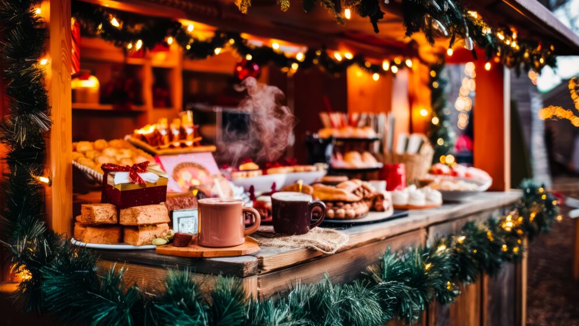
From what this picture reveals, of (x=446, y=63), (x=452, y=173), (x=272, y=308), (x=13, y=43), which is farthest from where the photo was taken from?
(x=446, y=63)

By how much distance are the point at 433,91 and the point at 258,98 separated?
85.2 inches

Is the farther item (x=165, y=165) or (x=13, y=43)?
(x=165, y=165)

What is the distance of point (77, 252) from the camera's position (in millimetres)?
1771

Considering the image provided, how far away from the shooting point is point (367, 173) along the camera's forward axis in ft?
12.4

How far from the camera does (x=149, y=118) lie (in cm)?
615

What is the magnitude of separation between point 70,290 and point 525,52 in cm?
286

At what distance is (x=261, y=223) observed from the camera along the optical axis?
2316mm

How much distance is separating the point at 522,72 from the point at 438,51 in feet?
26.0

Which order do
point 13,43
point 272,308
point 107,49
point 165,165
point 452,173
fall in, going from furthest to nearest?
point 107,49 → point 452,173 → point 165,165 → point 13,43 → point 272,308

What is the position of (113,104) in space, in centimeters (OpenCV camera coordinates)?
(-188, -63, 587)

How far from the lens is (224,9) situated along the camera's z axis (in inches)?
128

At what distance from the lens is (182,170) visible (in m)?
2.48

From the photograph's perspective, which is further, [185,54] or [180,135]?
[185,54]

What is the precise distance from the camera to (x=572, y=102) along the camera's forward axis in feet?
43.1

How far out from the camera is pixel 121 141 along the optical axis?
2.56 metres

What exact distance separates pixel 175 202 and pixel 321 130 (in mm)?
1725

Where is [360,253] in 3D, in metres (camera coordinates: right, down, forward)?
(0.29, 0.37, 2.23)

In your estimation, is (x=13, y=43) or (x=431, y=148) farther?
(x=431, y=148)

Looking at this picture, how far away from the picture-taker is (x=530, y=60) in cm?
340

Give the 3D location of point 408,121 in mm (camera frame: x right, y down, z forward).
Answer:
(983, -341, 4533)

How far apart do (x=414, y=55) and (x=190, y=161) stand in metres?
2.50

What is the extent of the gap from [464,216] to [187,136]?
5.47 ft
